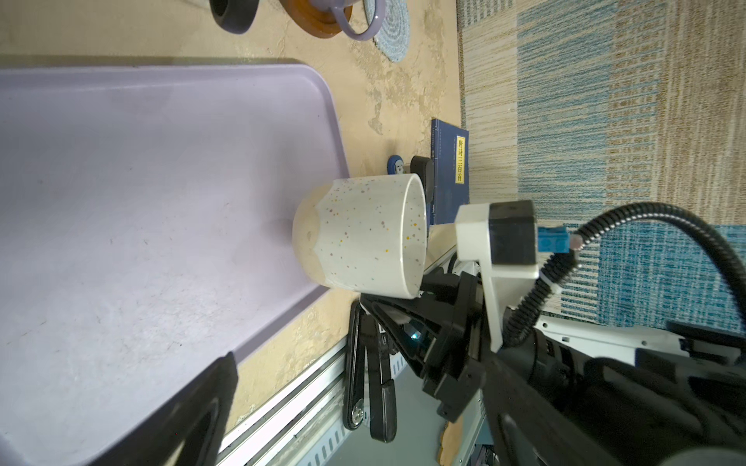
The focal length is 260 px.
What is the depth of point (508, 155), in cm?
58.0
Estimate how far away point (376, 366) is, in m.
0.319
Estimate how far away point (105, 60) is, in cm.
16.6
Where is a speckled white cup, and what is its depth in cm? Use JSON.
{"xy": [358, 222], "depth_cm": 17.6}
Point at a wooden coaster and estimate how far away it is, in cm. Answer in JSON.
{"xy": [317, 21], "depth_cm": 26.8}
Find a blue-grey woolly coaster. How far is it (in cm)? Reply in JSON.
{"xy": [392, 37], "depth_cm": 37.4}
